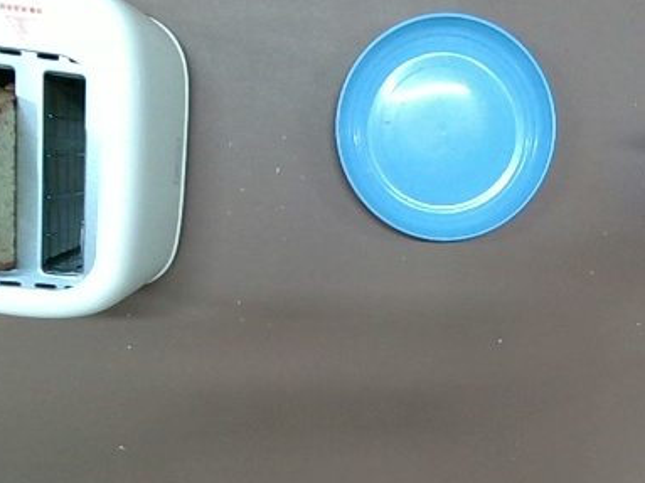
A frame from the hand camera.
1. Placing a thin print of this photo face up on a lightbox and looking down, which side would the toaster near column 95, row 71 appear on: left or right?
Left
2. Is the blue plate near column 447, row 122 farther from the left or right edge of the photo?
Left
